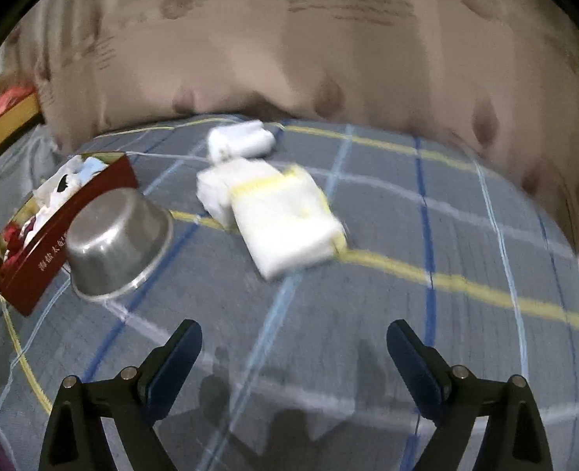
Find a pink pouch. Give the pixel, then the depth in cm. Not in this picture.
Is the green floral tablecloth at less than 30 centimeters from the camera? Not in frame.
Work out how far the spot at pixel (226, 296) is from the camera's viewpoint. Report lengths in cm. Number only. 15.8
